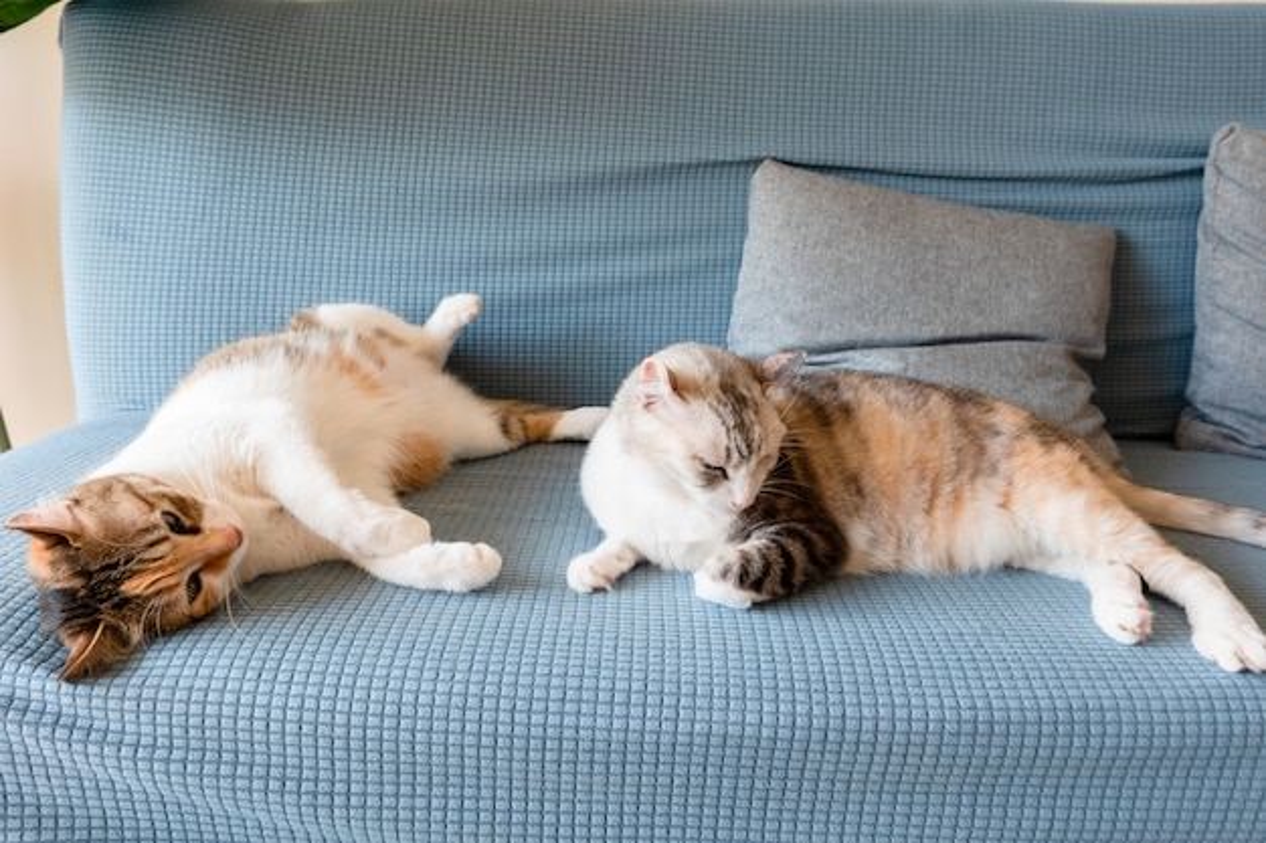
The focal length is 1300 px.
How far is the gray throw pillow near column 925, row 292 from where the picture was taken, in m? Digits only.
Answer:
1.29
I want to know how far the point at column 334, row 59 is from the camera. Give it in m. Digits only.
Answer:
1.40
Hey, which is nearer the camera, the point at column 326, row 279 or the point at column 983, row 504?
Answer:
point at column 983, row 504
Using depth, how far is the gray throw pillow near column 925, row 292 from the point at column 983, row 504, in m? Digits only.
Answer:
0.25
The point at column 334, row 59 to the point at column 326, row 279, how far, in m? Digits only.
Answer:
0.24
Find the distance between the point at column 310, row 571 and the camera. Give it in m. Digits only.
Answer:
1.11
